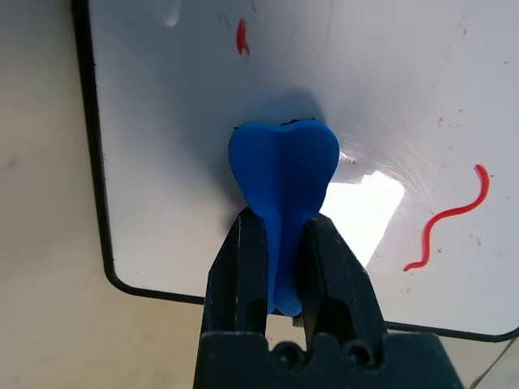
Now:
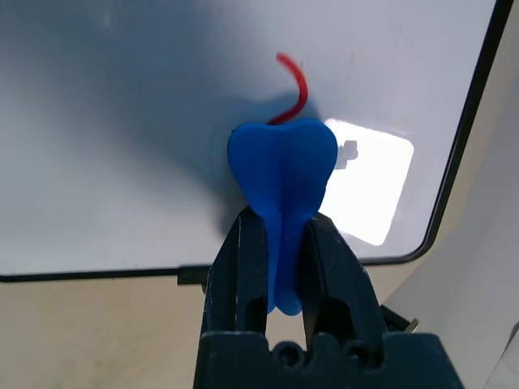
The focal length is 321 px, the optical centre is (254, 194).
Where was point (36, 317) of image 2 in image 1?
[103, 326]
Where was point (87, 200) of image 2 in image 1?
[203, 231]
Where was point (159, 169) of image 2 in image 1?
hidden
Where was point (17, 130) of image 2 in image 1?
[165, 155]
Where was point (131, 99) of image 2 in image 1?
hidden
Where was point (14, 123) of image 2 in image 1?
[165, 148]
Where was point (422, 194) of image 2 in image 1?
[509, 286]
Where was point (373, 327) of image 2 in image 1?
on the gripper
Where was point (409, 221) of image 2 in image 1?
[487, 307]
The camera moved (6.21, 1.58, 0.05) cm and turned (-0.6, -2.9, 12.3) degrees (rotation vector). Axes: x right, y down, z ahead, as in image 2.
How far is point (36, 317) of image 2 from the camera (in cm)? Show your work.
In image 1: (103, 326)
Lens distortion: small
Without the rotation = (103, 326) rotated by (0.6, 2.9, -12.3) degrees = (153, 346)
Parallax in x = 153 - 36 = 117 px
Pixels from centre = 153 - 254 = -101 px
Depth = (focal length * move right - pixels from centre * move ahead) / parallax = (321 * 6.21 - (-101) * 0.05) / 117 = (1993.41 - (-5.05)) / 117 = 1998.46 / 117 = 17.1 cm
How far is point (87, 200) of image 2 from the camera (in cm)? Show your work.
In image 1: (203, 231)
Lens distortion: small
Without the rotation = (203, 231) rotated by (0.6, 2.9, -12.3) degrees = (228, 236)
Parallax in x = 228 - 87 = 141 px
Pixels from centre = 228 - 254 = -26 px
Depth = (focal length * move right - pixels from centre * move ahead) / parallax = (321 * 6.21 - (-26) * 0.05) / 141 = (1993.41 - (-1.3)) / 141 = 1994.71 / 141 = 14.1 cm
